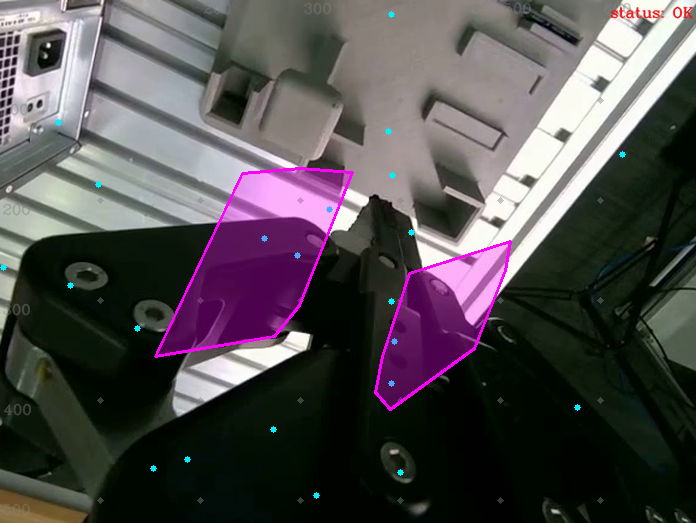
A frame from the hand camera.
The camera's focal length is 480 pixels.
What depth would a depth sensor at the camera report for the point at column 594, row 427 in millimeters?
About 92 millimetres.
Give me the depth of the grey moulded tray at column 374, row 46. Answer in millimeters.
About 307 millimetres.
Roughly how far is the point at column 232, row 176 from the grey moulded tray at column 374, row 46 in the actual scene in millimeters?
About 142 millimetres.
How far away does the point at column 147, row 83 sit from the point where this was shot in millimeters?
About 331 millimetres.
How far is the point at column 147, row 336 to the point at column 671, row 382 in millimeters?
About 1350 millimetres.
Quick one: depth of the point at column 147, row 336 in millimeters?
About 71 millimetres.
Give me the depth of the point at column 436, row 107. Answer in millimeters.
About 316 millimetres.
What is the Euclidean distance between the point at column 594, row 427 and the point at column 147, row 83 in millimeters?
About 343 millimetres.
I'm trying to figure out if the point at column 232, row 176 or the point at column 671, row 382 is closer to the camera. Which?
The point at column 232, row 176.
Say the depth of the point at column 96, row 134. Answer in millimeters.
About 352 millimetres.
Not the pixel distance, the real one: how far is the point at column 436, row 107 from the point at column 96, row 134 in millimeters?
About 250 millimetres.
